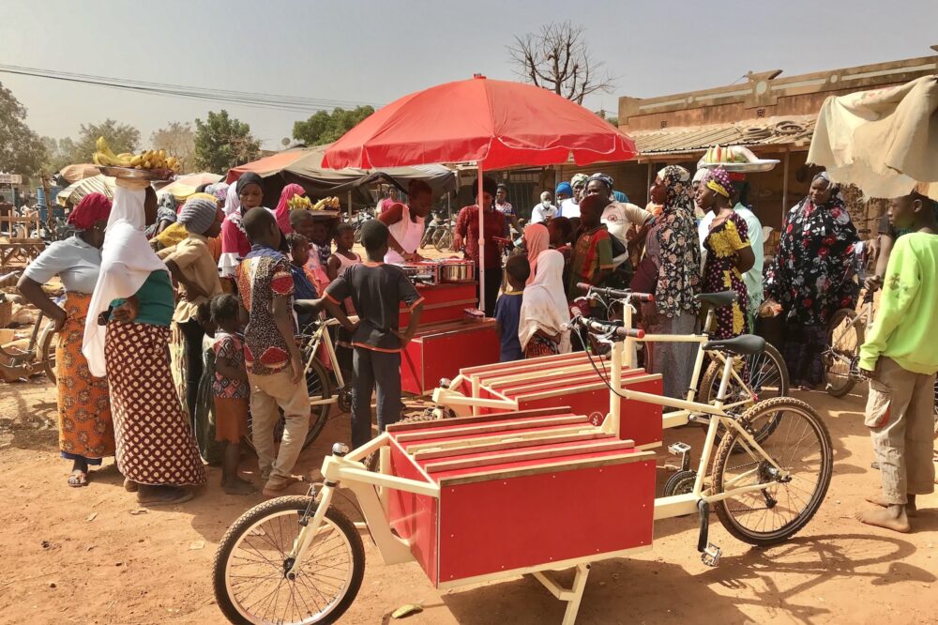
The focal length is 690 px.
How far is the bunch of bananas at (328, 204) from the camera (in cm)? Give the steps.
Edges: (312, 206), (340, 206)
True size: about 31.6 cm
Size in pixels = 340 - 312 = 28 px
Distance = focal length * true size / size in pixels = 690 * 31.6 / 28 = 778.7 cm
